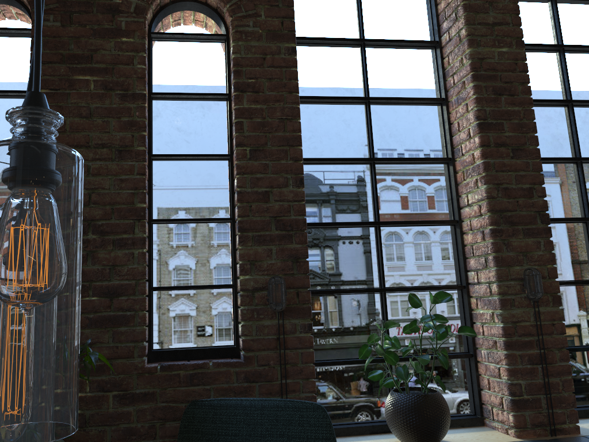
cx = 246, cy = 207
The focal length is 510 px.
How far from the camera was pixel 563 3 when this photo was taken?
3.06m

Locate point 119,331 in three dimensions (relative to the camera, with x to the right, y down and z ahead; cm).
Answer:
(-53, 52, 213)

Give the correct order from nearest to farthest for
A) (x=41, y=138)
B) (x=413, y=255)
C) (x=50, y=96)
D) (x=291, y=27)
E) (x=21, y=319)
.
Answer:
(x=21, y=319) < (x=41, y=138) < (x=50, y=96) < (x=291, y=27) < (x=413, y=255)

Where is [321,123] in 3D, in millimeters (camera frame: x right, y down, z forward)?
(401, -454, 2724)

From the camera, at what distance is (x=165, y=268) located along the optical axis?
2.34 meters

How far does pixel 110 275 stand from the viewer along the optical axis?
217 cm

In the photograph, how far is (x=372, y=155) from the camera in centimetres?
270

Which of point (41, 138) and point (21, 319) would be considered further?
point (41, 138)

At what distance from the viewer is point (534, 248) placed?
2430 millimetres

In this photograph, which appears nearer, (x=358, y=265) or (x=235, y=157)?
(x=235, y=157)

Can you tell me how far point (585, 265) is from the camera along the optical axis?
277cm

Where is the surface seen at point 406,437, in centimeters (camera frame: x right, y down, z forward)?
(70, 99, 219)

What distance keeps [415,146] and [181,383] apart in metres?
1.73

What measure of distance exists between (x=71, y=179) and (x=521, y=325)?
249 cm

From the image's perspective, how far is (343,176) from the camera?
8.81 ft

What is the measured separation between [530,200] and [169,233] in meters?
1.75

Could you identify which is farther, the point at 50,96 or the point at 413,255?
the point at 413,255

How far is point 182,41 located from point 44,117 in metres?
2.29

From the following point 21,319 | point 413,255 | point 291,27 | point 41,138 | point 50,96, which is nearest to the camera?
point 21,319

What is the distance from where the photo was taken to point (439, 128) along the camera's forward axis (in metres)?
2.81

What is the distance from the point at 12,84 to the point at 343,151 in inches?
66.1

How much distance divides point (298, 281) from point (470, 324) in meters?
1.00

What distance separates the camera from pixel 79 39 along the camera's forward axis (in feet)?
7.71
